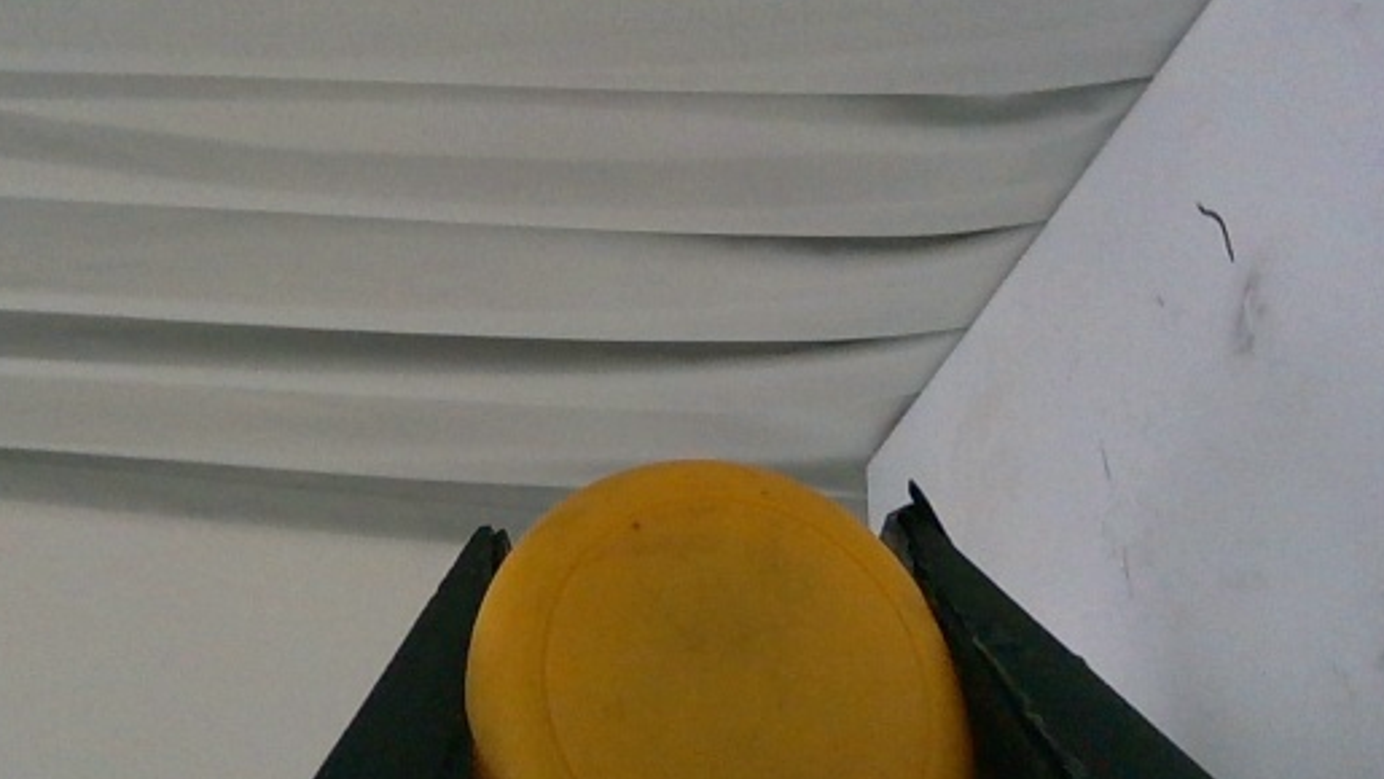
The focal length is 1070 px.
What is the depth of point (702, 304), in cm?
61.7
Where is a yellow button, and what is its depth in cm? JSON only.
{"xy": [713, 697], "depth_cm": 7.2}
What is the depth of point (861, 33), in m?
0.414
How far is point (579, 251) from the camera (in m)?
0.563
